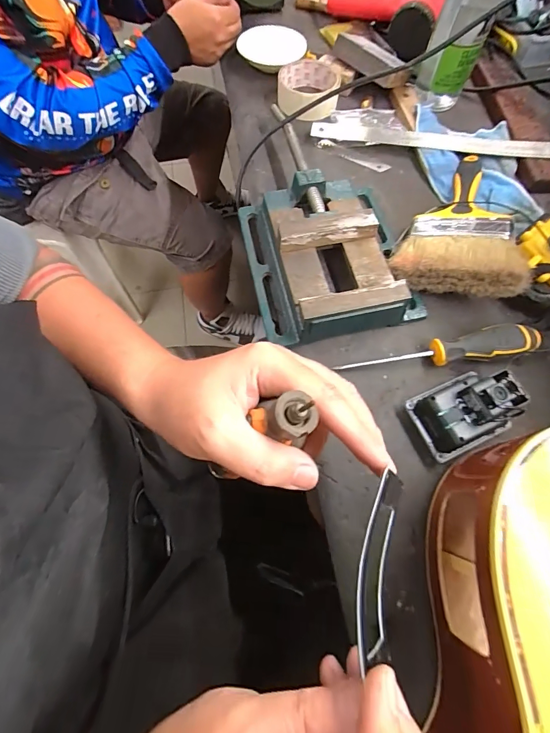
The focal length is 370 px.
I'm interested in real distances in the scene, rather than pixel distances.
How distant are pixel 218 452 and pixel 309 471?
0.06 meters

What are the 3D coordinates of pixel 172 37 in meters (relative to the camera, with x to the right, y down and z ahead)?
(-0.163, -0.525, 0.509)

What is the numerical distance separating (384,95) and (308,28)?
0.776 ft

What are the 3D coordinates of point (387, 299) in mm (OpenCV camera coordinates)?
(101, -64, 325)

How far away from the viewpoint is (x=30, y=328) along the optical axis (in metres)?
0.27

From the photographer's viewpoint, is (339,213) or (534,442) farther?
(339,213)

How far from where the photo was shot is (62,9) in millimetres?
479

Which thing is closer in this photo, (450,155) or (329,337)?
(329,337)

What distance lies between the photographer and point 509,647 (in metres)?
0.20

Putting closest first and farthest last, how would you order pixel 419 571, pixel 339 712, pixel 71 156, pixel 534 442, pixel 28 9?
pixel 339 712, pixel 534 442, pixel 419 571, pixel 28 9, pixel 71 156

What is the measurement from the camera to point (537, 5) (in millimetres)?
502

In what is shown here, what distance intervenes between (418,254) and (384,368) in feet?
0.39

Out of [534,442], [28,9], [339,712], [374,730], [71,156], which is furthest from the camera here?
[71,156]

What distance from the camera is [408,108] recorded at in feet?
1.52

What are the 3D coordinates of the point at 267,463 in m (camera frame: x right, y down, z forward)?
(-0.004, 0.050, 0.217)

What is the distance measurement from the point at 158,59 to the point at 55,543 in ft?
1.99

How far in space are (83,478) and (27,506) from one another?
87 millimetres

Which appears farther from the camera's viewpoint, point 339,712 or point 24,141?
point 24,141

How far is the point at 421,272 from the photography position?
1.147ft

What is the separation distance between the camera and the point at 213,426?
221mm

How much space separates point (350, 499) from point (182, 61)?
0.68 metres

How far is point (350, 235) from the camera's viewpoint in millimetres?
363

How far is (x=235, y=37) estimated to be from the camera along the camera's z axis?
500mm
